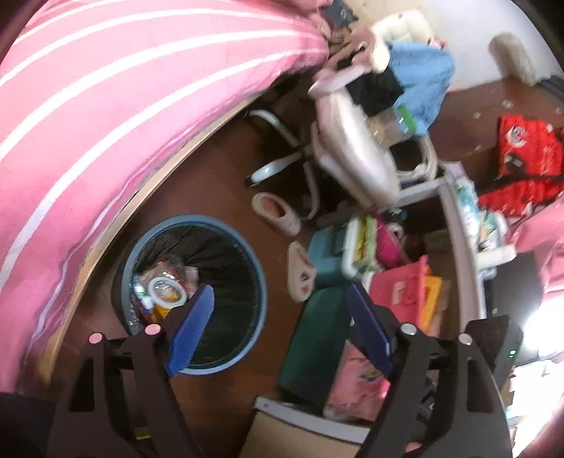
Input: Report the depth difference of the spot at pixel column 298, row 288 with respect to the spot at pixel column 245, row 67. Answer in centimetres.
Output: by 55.8 cm
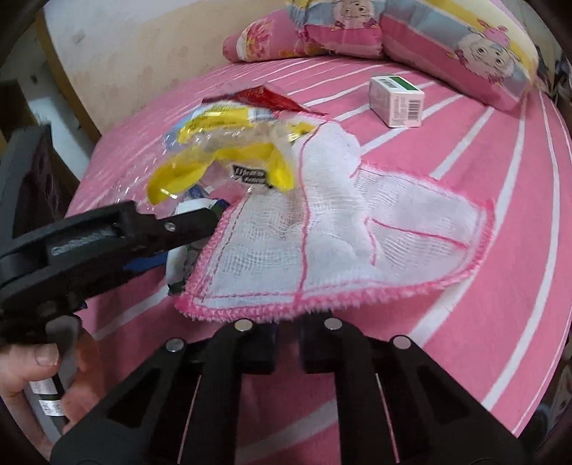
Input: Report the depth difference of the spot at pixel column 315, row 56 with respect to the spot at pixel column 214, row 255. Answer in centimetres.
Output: by 37.1 cm
